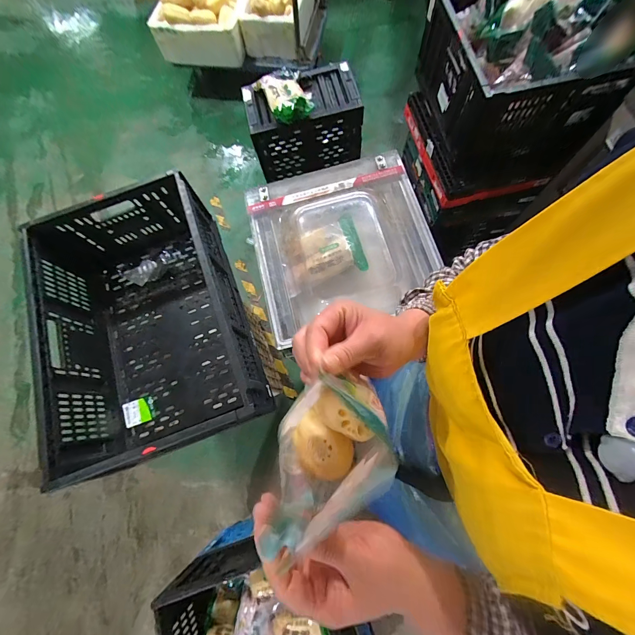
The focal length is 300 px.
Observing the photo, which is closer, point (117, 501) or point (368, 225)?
point (368, 225)

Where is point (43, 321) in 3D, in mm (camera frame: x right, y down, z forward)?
(-588, 8, 642)

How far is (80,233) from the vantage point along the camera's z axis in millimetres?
771

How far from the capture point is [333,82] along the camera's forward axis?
1055 millimetres

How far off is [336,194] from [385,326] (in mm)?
632

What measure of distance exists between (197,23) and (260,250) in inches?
69.47

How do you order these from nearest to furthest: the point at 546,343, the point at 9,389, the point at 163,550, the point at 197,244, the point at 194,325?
the point at 546,343 < the point at 197,244 < the point at 194,325 < the point at 163,550 < the point at 9,389

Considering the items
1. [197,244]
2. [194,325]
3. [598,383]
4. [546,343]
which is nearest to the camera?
[598,383]

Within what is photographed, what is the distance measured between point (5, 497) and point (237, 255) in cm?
148.4

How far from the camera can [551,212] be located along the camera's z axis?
19.6 centimetres

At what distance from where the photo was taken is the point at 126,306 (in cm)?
85.6

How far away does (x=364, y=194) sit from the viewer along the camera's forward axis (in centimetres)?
78.6

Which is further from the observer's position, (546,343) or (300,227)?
(300,227)

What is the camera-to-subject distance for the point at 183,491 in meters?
1.273

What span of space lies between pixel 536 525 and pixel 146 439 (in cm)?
80.2

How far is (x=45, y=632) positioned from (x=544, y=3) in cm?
246.0

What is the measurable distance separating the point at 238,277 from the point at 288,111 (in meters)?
0.758

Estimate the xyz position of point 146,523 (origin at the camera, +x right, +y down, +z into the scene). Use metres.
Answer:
(-0.711, 0.857, 1.245)

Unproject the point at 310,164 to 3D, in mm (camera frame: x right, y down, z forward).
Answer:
(-28, -598, 1173)

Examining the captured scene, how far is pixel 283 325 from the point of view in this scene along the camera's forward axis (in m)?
0.759

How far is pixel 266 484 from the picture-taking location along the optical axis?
1291mm

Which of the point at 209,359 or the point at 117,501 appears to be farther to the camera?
the point at 117,501

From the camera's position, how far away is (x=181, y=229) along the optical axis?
2.884ft
